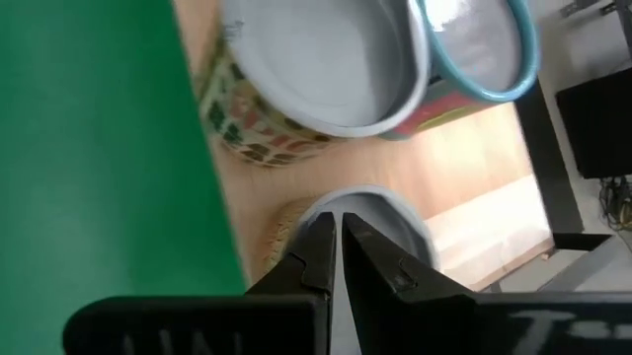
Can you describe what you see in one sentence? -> My black gripper is over a light wooden surface with three round, open-topped containers that look like mugs or cups, next to a large green area on the left.
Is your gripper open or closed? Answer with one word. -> Closed
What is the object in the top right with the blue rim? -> It looks like a colourful mug or cup with a pale inside.
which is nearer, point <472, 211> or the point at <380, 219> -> The point at <380, 219>.
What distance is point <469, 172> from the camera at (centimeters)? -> Approx. 19.0 centimeters.
